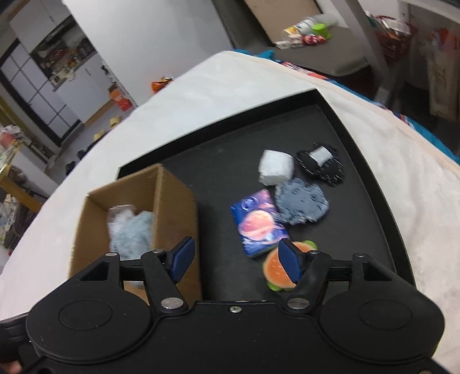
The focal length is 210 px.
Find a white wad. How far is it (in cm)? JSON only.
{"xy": [275, 168], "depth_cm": 25.6}
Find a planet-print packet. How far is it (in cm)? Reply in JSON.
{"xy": [257, 221], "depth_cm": 23.7}
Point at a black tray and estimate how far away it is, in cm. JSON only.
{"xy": [218, 160], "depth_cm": 33.4}
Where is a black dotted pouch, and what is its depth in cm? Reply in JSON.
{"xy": [321, 165], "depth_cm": 25.0}
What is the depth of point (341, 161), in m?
0.260
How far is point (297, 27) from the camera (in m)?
0.554
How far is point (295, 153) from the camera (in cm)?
27.7
